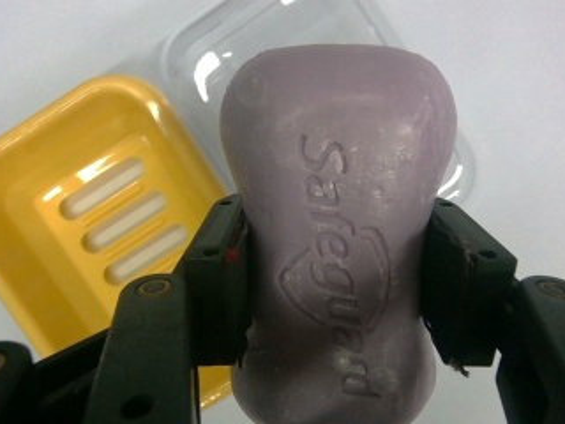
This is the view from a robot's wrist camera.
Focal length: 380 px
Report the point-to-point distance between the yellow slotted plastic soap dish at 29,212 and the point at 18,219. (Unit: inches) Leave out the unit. 0.2
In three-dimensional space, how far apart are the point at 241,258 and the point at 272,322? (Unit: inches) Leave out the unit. 0.6
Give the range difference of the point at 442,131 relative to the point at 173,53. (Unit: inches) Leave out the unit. -4.0
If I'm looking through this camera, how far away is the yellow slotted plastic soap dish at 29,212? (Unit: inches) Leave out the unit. 6.6
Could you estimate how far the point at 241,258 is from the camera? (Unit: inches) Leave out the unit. 3.0
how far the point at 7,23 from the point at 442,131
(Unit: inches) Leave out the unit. 7.7
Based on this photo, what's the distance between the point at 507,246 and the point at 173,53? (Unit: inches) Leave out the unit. 7.2
